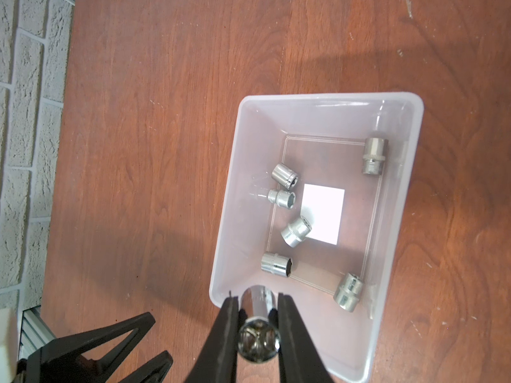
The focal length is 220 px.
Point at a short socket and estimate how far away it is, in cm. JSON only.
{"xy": [298, 229], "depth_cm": 19.4}
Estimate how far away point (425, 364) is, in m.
0.157
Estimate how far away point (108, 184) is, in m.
0.392
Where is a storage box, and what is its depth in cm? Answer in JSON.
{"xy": [308, 132], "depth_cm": 19.3}
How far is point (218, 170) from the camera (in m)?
0.264
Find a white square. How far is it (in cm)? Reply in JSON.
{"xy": [321, 200], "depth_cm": 19.5}
